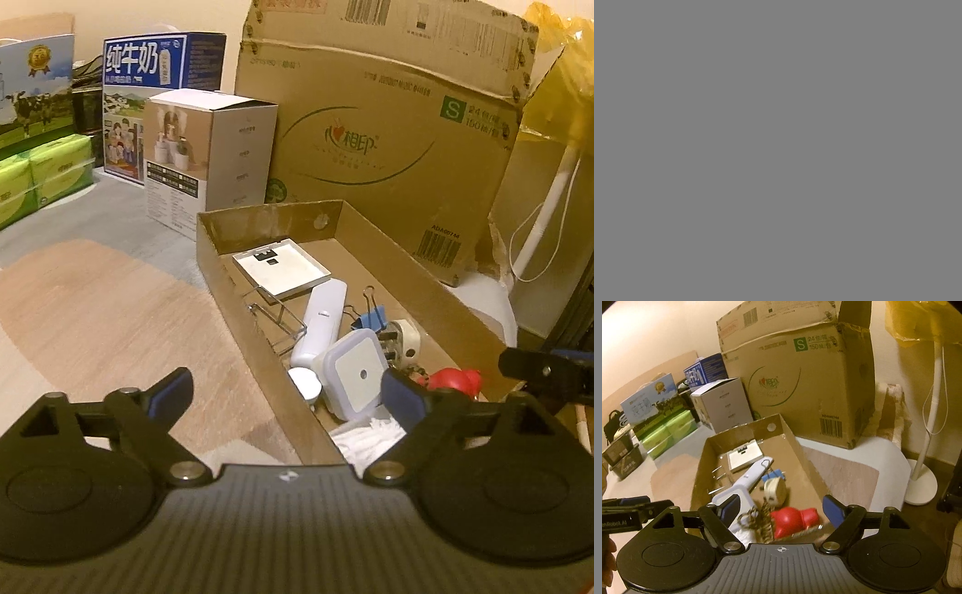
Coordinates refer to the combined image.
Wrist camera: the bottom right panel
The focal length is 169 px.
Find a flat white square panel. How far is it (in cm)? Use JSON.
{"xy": [745, 456], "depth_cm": 42.0}
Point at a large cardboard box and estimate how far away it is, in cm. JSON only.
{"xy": [797, 384], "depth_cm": 34.8}
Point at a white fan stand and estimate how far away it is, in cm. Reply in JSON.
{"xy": [923, 472], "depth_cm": 72.4}
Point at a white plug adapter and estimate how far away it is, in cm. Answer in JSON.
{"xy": [774, 490], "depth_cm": 26.2}
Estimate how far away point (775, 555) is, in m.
0.053
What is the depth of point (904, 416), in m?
0.433
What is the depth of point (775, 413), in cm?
45.7
